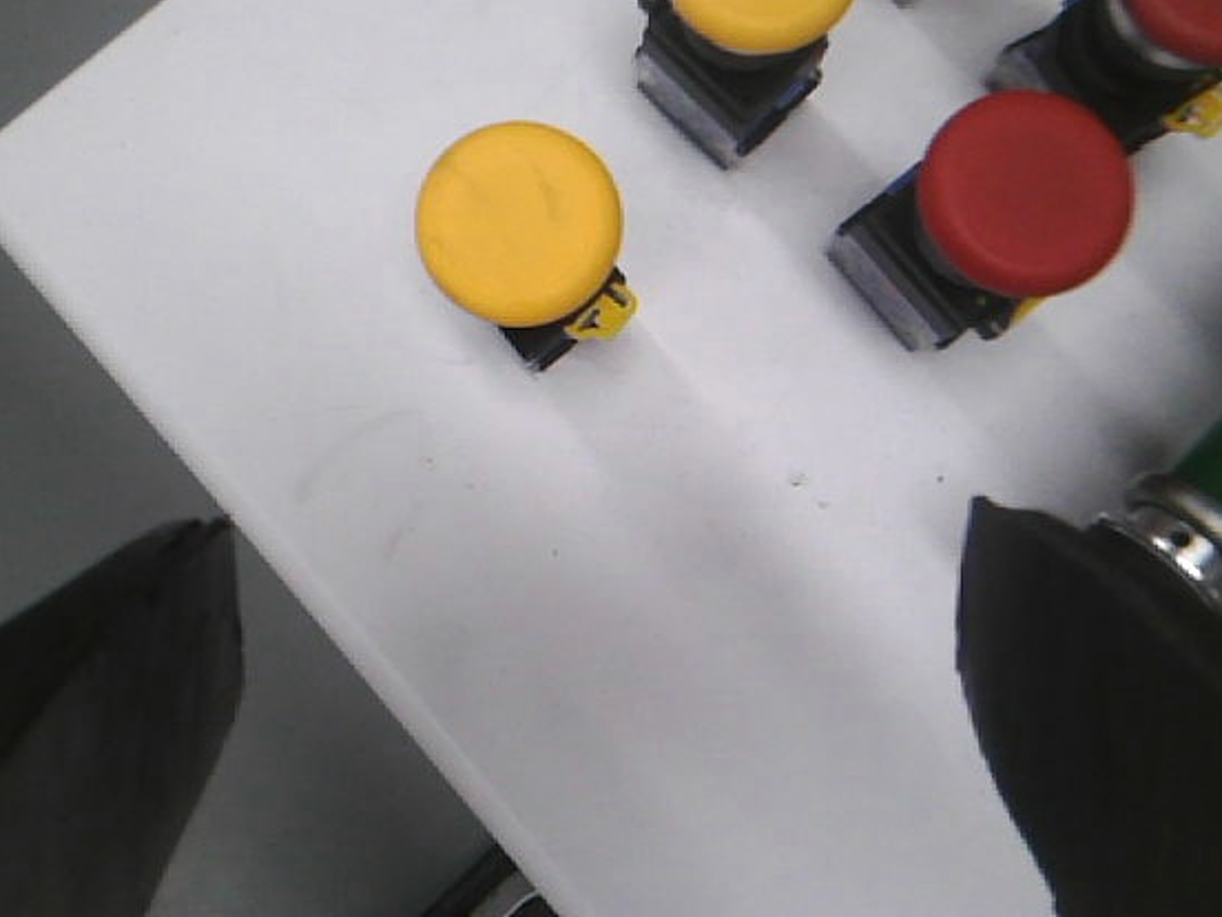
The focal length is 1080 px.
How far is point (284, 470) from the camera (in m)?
0.262
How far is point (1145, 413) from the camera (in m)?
0.263
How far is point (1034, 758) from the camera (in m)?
0.096
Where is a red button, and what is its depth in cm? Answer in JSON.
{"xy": [1026, 176], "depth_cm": 19.6}
